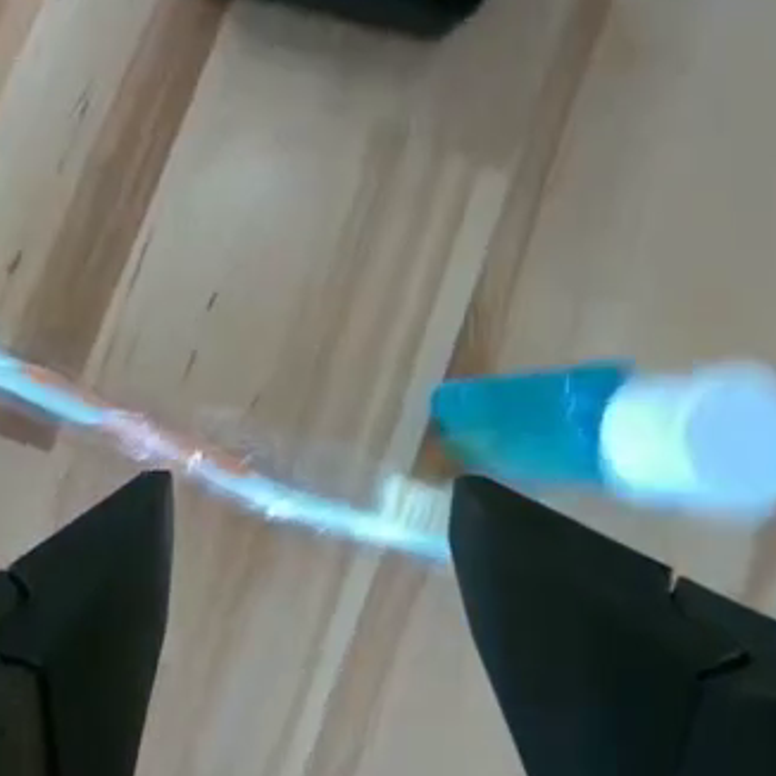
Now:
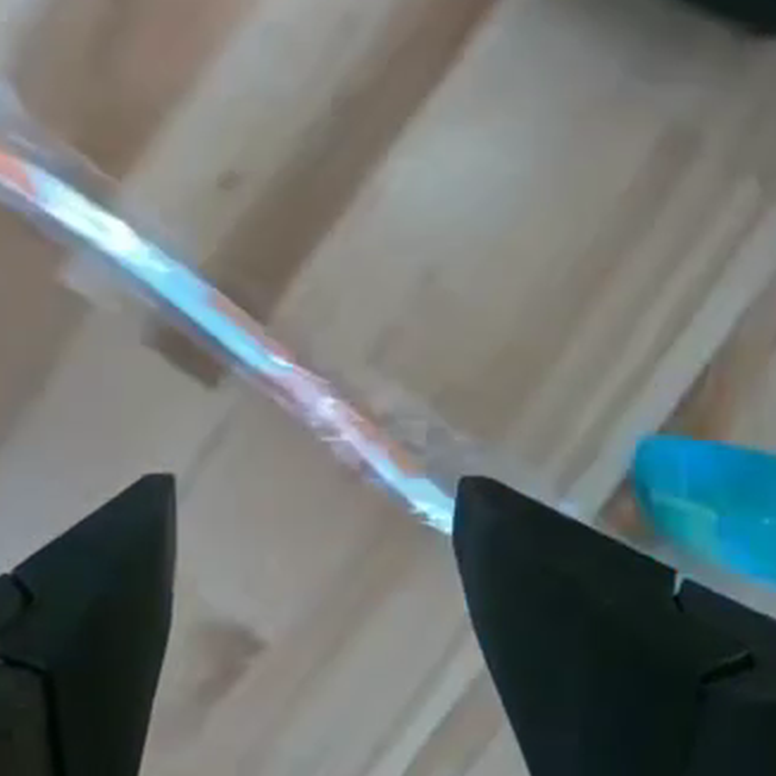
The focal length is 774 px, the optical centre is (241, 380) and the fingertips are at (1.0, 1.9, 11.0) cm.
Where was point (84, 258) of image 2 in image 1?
out of view
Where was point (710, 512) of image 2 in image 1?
[498, 434]
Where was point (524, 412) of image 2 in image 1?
[326, 396]
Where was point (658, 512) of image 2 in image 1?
[461, 448]
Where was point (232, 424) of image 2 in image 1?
[74, 476]
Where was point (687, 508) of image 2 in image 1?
[483, 436]
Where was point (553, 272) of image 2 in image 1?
[317, 271]
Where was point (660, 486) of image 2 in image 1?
[458, 425]
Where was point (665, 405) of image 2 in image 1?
[443, 356]
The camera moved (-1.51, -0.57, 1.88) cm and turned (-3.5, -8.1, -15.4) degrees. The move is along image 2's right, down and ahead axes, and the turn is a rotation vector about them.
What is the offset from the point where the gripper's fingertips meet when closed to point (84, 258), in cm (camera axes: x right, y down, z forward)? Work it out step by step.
In image 1: out of view, so can't triangulate
Estimated depth ≈ 17.2 cm
Right of the camera = (x - centre x) * depth / focal length = (84 - 241) * 17.2 / 774 = -3.5 cm
Down from the camera = (y - centre y) * depth / focal length = (258 - 380) * 17.2 / 774 = -2.7 cm
From the fingertips = (right, down, depth) - fingertips = (-3.5, -2.7, 17.2) - (1.0, 1.9, 11.0) = (-4.5, -4.6, 6.2) cm
If I closed now, would that point be between the fingertips? no
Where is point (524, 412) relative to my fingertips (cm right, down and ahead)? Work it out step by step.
In image 1: (326, 396)
Lens distortion: small
Without the rotation = (326, 396) rotated by (3.5, 8.1, 15.4) degrees = (437, 386)
Disparity in x = 437 - 524 = -87 px
Pixels from centre = 437 - 241 = 196 px
Depth = (focal length * move right - pixels from centre * move ahead) / disparity = (774 * (-1.51) - 196 * 1.88) / (-87) = (-1168.74 - 368.48) / (-87) = -1537.22 / (-87) = 17.7 cm
Right of the camera = (x - centre x) * depth / focal length = (524 - 241) * 17.7 / 774 = 6.5 cm
Down from the camera = (y - centre y) * depth / focal length = (412 - 380) * 17.7 / 774 = 0.7 cm
From the fingertips = (right, down, depth) - fingertips = (6.5, 0.7, 17.7) - (1.0, 1.9, 11.0) = (5.5, -1.2, 6.7) cm
If I closed now, would that point be between the fingertips? no
